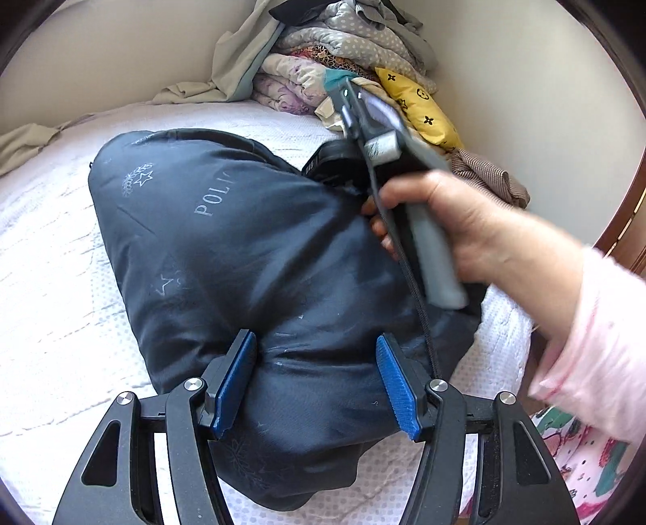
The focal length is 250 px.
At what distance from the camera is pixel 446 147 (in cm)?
55.3

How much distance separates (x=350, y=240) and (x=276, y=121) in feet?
1.750

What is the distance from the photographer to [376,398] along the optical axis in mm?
98

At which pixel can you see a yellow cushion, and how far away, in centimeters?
[420, 105], 52.8 centimeters

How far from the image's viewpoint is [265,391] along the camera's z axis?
9.5 centimetres

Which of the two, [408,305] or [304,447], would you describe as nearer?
[304,447]

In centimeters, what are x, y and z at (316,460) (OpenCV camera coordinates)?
(0.0, 7.7, 8.1)

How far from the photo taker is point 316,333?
107 mm

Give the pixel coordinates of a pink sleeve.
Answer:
[597, 343]

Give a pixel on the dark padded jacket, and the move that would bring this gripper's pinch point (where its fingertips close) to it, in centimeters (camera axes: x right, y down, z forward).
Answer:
[226,259], offset (-4.2, -4.2, -1.7)

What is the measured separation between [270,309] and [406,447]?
0.463ft

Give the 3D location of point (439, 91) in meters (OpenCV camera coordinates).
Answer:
(0.486, -0.720, 0.687)

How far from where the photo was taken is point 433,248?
13.0cm

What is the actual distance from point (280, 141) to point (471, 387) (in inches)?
18.80

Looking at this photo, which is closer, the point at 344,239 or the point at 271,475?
the point at 271,475

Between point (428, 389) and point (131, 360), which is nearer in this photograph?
point (428, 389)

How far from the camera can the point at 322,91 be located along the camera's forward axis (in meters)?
0.527

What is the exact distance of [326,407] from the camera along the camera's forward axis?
3.59 inches

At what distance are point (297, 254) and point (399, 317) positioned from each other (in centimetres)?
6.0

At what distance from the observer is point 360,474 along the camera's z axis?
12.3 cm
